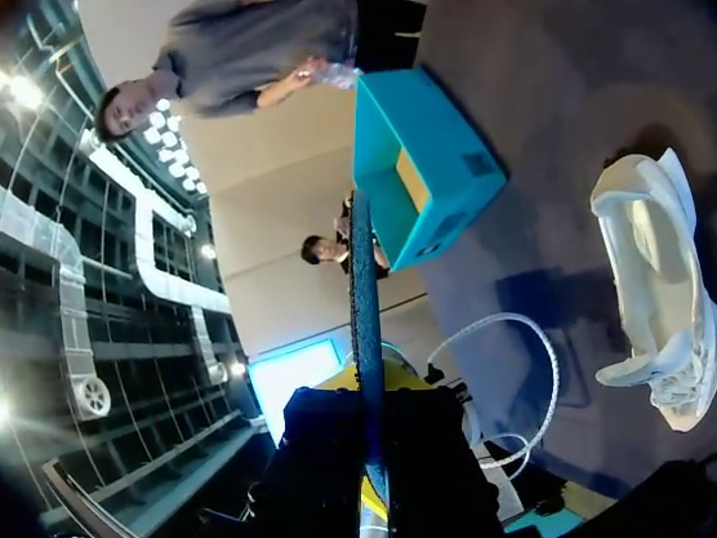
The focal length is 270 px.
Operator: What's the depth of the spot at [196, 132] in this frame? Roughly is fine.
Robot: about 1.6 metres
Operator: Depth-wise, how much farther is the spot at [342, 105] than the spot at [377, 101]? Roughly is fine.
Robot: about 1.6 metres
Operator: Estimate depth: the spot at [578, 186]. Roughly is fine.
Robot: about 0.2 metres
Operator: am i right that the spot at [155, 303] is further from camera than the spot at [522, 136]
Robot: yes
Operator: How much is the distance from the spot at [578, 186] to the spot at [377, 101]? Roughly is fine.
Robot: about 0.3 metres
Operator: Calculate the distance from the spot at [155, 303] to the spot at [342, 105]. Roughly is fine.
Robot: about 4.8 metres
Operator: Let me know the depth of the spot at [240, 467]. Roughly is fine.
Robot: about 4.2 metres
